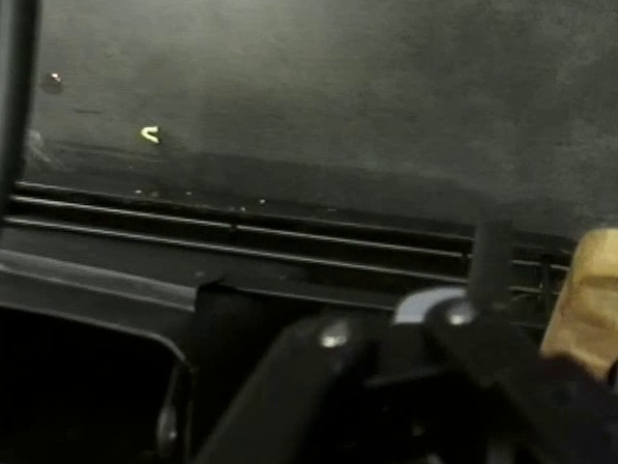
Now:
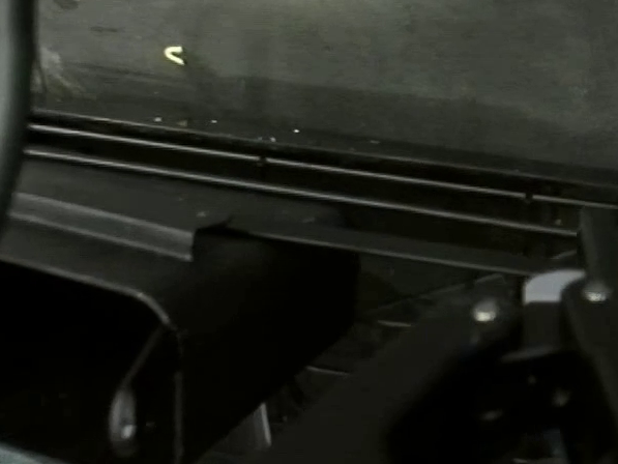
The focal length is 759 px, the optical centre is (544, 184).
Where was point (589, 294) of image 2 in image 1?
on the gripper
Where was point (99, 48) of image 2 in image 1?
[79, 127]
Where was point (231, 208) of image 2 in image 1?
[219, 268]
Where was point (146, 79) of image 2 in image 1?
[122, 155]
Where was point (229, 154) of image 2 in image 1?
[203, 222]
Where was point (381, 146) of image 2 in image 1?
[337, 214]
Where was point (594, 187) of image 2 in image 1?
[519, 247]
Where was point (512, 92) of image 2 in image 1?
[449, 167]
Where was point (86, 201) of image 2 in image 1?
[100, 264]
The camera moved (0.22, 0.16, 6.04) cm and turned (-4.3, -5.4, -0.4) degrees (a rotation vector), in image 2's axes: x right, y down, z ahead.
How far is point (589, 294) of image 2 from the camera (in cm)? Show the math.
In image 1: it moves with the camera, so can't triangulate
Estimated depth ≈ 12.6 cm
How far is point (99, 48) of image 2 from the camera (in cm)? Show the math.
In image 1: (79, 127)
Lens distortion: small
Without the rotation = (79, 127) rotated by (4.3, 5.4, 0.4) degrees = (170, 71)
Shift in x = 170 − 99 = 71 px
Pixels from centre = 170 − 544 = -374 px
Depth = (focal length × move right − pixels from centre × move ahead) ÷ shift = (759 × 0.22 − (-374) × 6.04) ÷ 71 = (166.98 − (-2258.96)) ÷ 71 = 2425.94 ÷ 71 = 34.2 cm
